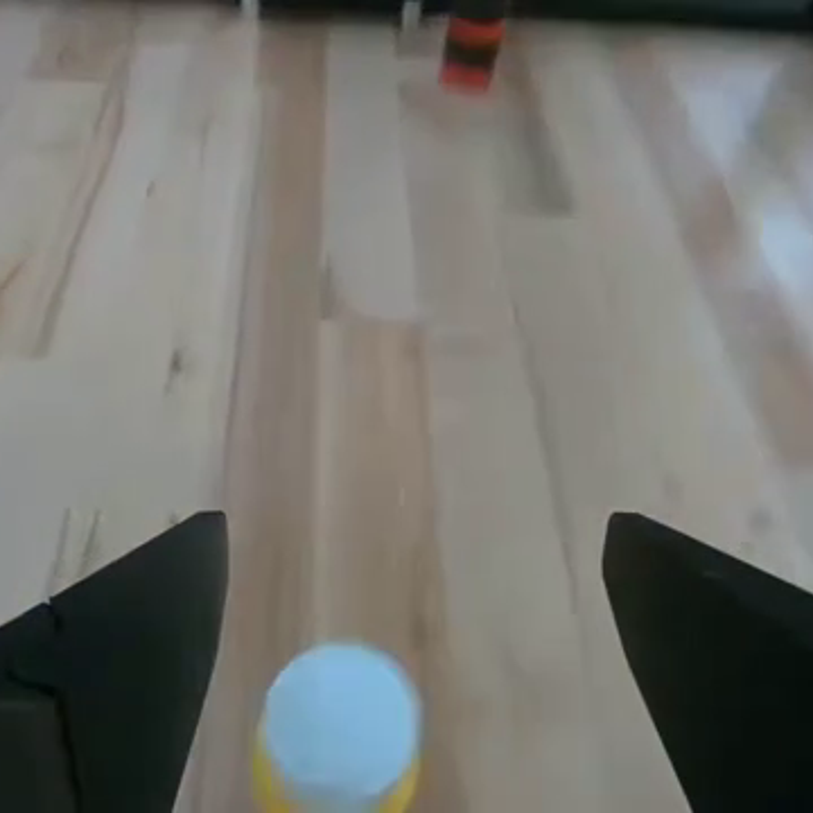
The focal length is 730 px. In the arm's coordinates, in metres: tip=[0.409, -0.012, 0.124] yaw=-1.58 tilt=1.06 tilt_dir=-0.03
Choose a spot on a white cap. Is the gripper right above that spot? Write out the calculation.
White cap: pixel (342, 712)
Going straight down, the gripper lands at: (384, 778)
Gap right in the image ≈ -0.013 m
Gap up in the image ≈ -0.015 m, ignoring height (the point only appears above the landing spot because of the viewpoint)
Image right, in the arm's axes = (cos(yaw), sin(yaw)) = (cos(-1.58), sin(-1.58)) = (-0.009, -1.000)
Image up, in the arm's axes = (-sin(yaw), cos(yaw)) = (1.000, -0.009)
Move = gap right × image right + gap up × image up = -0.013 × (-0.009, -1.000) + (-0.015) × (1.000, -0.009) = (-0.015, 0.013) m
Target = tip + move = (0.409, -0.012) + (-0.015, 0.013) = (0.394, 0.001) m
Length of the move = √((-0.015)² + 0.013²) = 0.01985 m
Lined up (within 0.02 m)? 0.01985 < 0.02, so yes
